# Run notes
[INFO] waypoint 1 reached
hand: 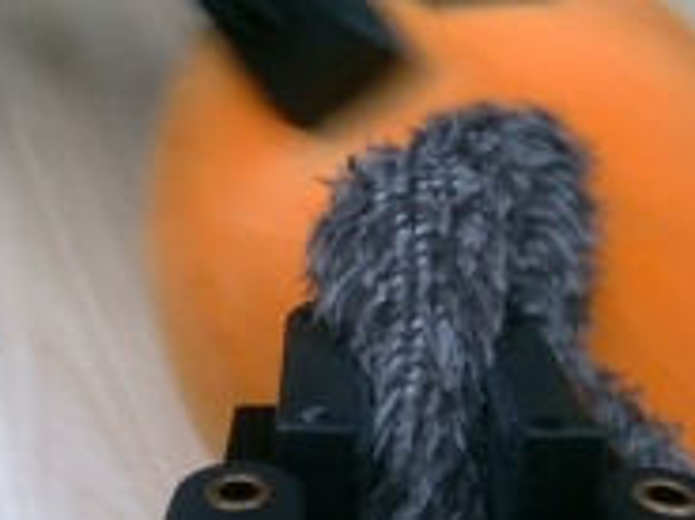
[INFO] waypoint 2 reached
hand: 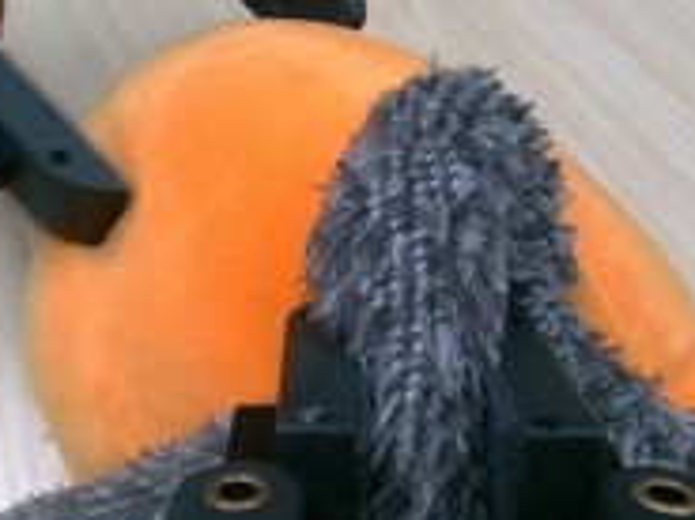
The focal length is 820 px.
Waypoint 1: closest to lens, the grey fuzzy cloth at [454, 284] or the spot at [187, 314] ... grey fuzzy cloth at [454, 284]
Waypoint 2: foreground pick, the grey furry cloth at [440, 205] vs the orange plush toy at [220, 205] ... grey furry cloth
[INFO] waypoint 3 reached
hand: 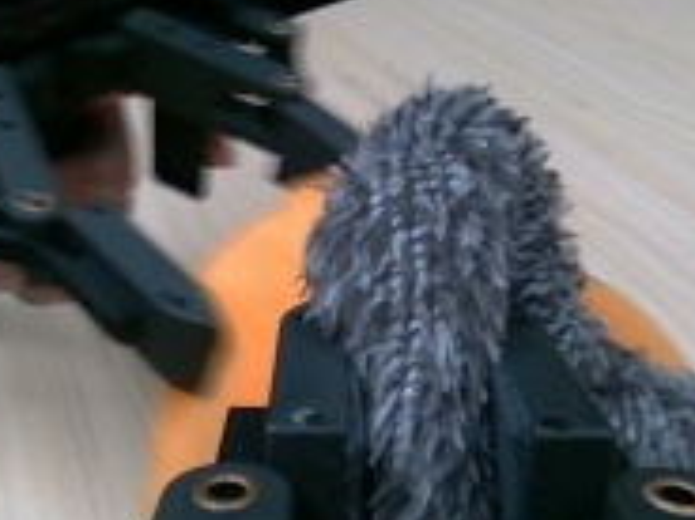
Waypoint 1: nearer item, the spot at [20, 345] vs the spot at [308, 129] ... spot at [308, 129]
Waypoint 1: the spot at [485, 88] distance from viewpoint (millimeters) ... 112
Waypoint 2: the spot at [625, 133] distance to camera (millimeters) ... 298
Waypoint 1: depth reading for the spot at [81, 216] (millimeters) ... 220
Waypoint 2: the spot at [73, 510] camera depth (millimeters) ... 87
